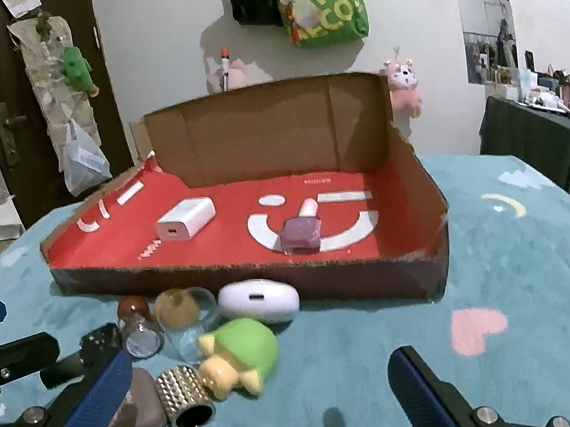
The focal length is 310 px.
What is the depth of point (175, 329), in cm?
21.4
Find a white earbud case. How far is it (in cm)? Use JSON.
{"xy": [258, 298], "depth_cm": 17.7}
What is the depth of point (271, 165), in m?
0.425
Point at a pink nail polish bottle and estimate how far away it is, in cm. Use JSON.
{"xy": [301, 233], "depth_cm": 26.0}
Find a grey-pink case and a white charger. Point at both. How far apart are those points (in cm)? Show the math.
Grey-pink case: at (136, 410), depth ≈ 14.6 cm
White charger: at (186, 217), depth ≈ 31.9 cm
Difference across the image ≈ 12.7 cm
Depth difference = 31.9 - 14.6 = 17.3 cm
Distance = sqrt(difference across the image^2 + depth difference^2) = sqrt(12.7^2 + 17.3^2) = 21.5 cm
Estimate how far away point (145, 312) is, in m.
0.213
